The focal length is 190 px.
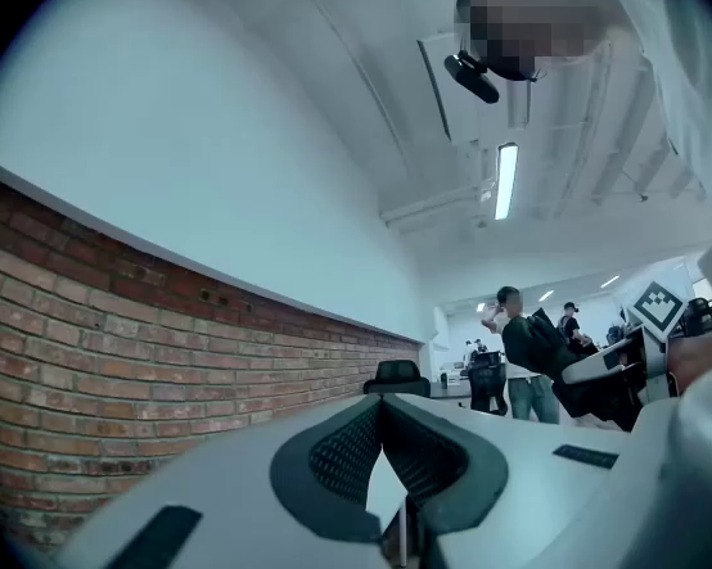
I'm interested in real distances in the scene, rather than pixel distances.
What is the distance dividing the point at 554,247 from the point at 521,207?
1.107m

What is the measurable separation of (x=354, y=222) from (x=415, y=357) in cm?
225.9

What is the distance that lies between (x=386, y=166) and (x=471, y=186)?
2.982 ft

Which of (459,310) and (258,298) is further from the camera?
(459,310)

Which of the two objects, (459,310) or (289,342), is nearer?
(289,342)

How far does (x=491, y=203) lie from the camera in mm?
2072

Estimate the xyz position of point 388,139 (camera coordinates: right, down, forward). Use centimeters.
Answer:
(28.2, -140.3, 162.9)

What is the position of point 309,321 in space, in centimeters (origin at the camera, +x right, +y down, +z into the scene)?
(-26.7, 20.8, 107.4)

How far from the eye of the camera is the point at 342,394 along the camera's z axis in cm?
114.3

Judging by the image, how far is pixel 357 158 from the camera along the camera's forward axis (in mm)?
1833

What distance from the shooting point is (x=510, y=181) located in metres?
1.624

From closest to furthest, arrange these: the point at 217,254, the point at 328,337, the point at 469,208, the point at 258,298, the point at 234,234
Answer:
1. the point at 217,254
2. the point at 234,234
3. the point at 258,298
4. the point at 328,337
5. the point at 469,208

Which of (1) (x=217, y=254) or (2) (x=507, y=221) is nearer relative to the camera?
(1) (x=217, y=254)

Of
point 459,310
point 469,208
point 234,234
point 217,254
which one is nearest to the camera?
point 217,254

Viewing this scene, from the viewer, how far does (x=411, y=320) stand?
2.515 m

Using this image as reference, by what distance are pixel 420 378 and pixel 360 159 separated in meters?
2.123

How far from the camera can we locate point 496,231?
312.3 centimetres

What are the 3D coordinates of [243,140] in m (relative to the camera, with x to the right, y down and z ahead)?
(-0.510, -0.645, 0.715)

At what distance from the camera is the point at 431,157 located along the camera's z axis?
1892 millimetres

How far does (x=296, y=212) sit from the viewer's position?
0.962m

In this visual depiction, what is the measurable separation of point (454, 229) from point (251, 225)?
3026mm

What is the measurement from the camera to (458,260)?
10.936ft

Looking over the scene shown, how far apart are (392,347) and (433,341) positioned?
1.532 m
